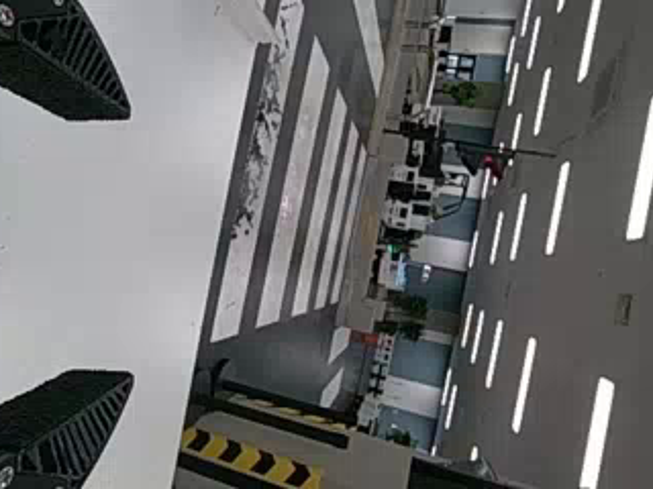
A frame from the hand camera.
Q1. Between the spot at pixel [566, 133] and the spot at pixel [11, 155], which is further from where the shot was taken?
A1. the spot at pixel [566, 133]

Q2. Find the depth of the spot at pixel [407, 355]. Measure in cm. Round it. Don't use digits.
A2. one thousand four hundred twenty-nine centimetres

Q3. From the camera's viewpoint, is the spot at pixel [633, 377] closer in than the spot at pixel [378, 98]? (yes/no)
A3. yes

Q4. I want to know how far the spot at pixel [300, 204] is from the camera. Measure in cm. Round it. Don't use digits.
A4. three hundred seventy-eight centimetres

